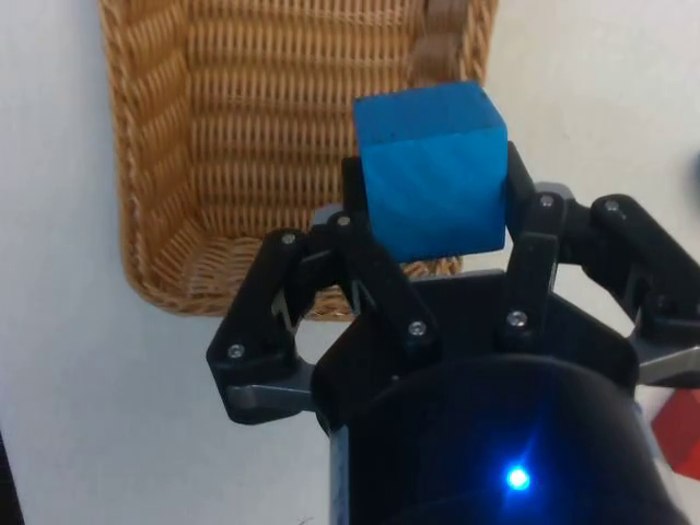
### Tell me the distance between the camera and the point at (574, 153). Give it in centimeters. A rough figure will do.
I'd say 42 cm.

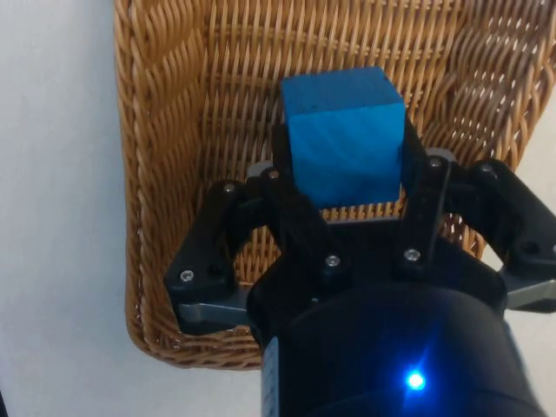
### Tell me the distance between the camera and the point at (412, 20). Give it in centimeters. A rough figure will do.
I'd say 26 cm.

